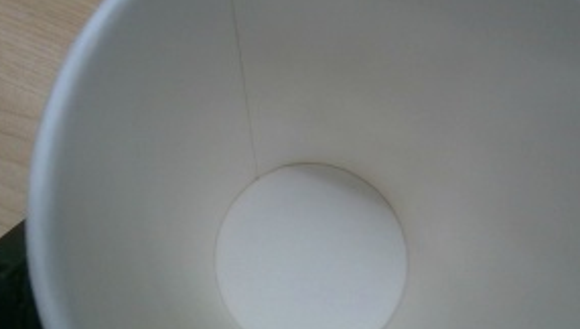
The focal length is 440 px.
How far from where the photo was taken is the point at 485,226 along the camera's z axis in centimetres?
9.3

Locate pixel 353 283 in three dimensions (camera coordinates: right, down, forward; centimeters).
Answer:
(1.8, 3.4, 12.5)

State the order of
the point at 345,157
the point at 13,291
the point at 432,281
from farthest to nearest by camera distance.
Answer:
the point at 345,157
the point at 432,281
the point at 13,291

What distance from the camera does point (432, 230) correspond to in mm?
113

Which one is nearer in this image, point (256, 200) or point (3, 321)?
point (3, 321)

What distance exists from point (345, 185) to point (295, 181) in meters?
0.016

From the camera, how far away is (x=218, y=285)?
11.6cm

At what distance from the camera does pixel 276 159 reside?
0.426 feet

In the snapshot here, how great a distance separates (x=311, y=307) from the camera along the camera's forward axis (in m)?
0.122

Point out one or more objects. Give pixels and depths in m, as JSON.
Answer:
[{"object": "single paper cup", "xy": [319, 167], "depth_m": 0.139}]

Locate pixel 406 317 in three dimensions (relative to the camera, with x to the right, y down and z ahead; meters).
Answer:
(0.030, 0.039, 0.112)

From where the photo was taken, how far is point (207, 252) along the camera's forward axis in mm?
112

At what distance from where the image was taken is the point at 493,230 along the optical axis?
91 mm

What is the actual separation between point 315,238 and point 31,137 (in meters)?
0.102

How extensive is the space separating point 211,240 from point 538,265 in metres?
0.076

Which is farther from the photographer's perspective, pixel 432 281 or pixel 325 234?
pixel 325 234

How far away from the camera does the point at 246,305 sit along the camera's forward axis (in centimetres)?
12.0

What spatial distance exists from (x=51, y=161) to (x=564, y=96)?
77mm
